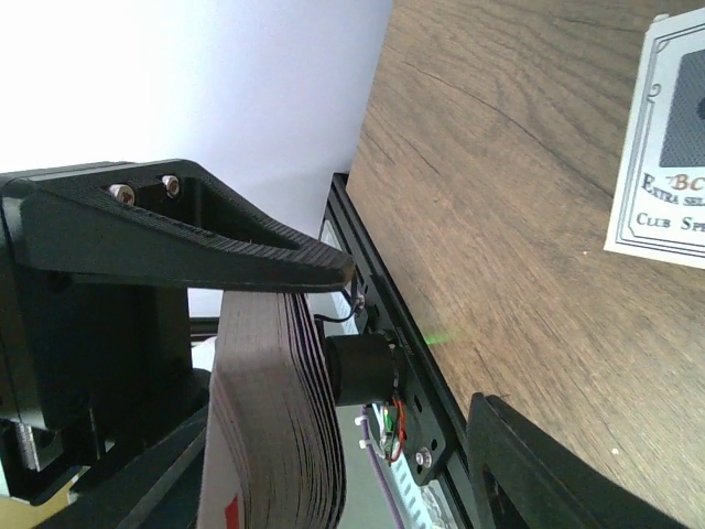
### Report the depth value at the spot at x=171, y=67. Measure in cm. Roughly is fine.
Approximately 47 centimetres

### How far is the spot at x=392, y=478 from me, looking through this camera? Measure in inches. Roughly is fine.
Approximately 16 inches

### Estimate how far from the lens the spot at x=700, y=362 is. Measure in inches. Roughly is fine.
Approximately 6 inches

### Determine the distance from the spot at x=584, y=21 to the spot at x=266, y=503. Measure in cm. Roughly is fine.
Approximately 26 centimetres

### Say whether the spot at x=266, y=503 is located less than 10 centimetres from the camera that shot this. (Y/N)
Y

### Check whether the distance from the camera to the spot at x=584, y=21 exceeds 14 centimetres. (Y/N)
Y

